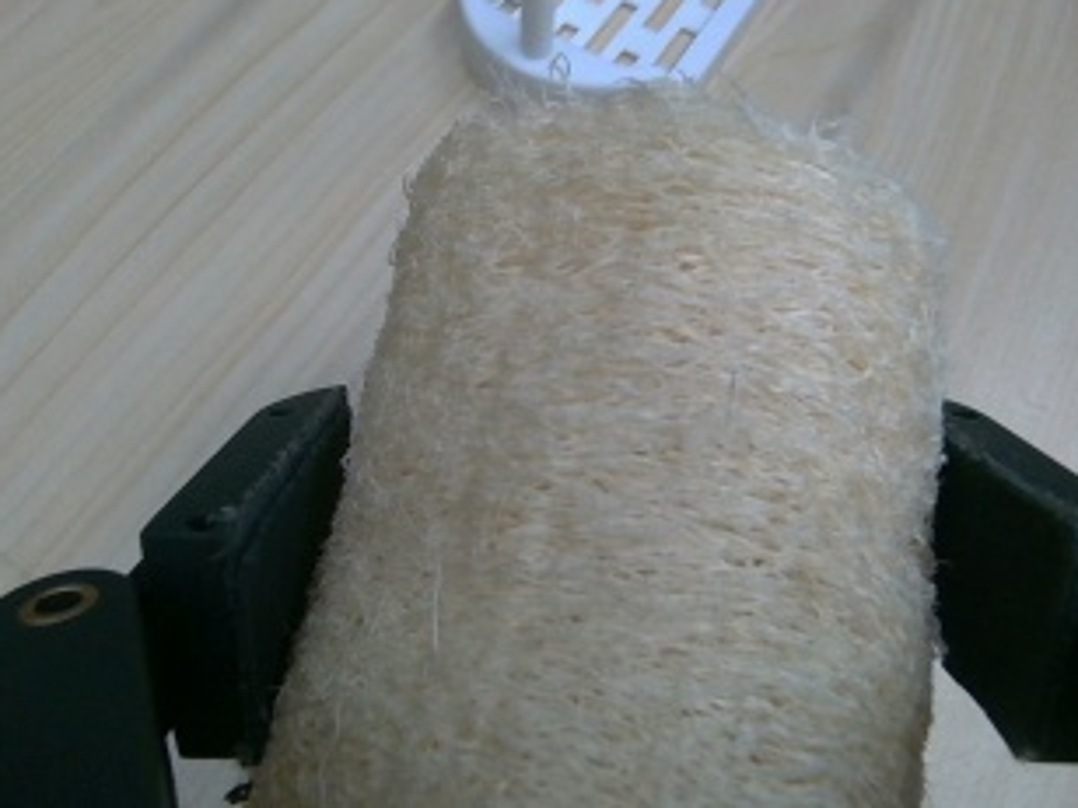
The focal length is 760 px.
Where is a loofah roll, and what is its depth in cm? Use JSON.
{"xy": [621, 620], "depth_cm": 5.6}
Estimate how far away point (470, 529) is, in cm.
6.1
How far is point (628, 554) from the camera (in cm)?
5.8
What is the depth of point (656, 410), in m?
0.062
